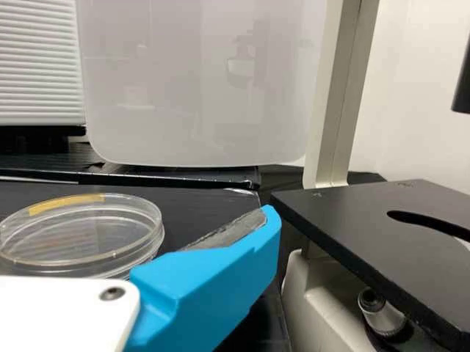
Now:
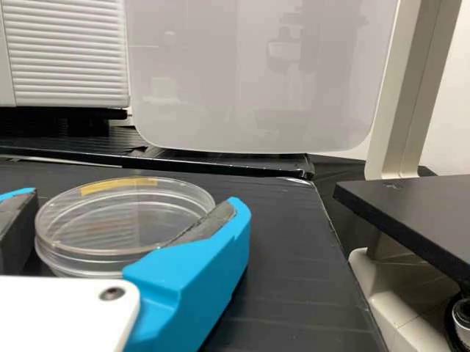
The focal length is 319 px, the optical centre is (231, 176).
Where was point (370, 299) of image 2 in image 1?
[305, 295]
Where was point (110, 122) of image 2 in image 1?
[69, 138]
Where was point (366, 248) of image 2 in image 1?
[300, 250]
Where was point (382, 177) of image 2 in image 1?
[316, 186]
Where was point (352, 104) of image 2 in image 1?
[295, 120]
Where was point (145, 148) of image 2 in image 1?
[102, 164]
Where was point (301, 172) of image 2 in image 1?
[248, 183]
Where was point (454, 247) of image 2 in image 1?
[351, 245]
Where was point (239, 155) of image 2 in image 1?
[195, 168]
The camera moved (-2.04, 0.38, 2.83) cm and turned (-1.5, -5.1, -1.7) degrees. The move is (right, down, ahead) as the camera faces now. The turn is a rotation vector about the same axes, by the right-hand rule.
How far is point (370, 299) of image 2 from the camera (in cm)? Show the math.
In image 1: (305, 295)
Lens distortion: small
With the camera's turn undone = (305, 295) rotated by (1.5, 5.1, 1.7) degrees = (331, 291)
Parallax in x = 331 - 370 = -39 px
Pixels from centre = 331 - 231 = 100 px
Depth = (focal length · move right - pixels from centre · move ahead) / parallax = (319 · (-2.04) - 100 · 2.83) / (-39) = (-650.76 - 283) / (-39) = -933.76 / (-39) = 23.9 cm
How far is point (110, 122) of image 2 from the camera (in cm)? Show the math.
In image 1: (69, 138)
Lens distortion: small
With the camera's turn undone = (69, 138) rotated by (1.5, 5.1, 1.7) degrees = (104, 127)
Parallax in x = 104 - 110 = -6 px, too small to triangulate
Depth ≈ 52.1 cm
